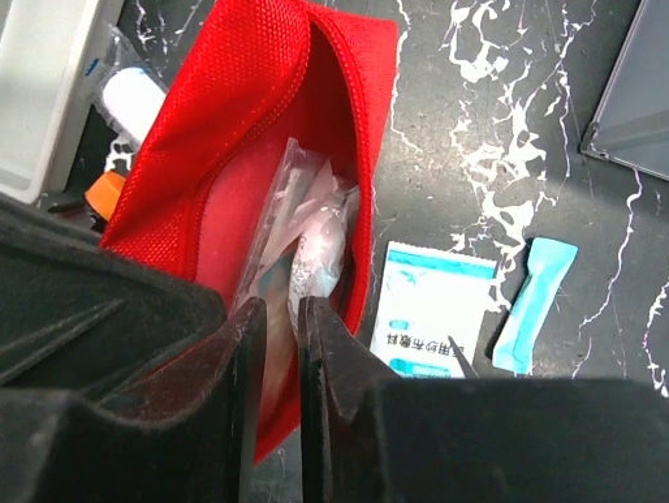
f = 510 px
What is the Euclidean distance between the spot at pixel (240, 111) and the spot at pixel (197, 335) in inches? -> 2.7 in
farther from camera: the spot at pixel (240, 111) or the spot at pixel (8, 232)? -> The spot at pixel (240, 111)
Are the camera and the spot at pixel (197, 335) separated by more than 3.6 in? Return a boolean. -> True
Which is nearer in depth, the spot at pixel (490, 417) or the spot at pixel (465, 26)? -> The spot at pixel (490, 417)
Camera-to-spot at pixel (505, 276) range in inches? -> 11.3 in
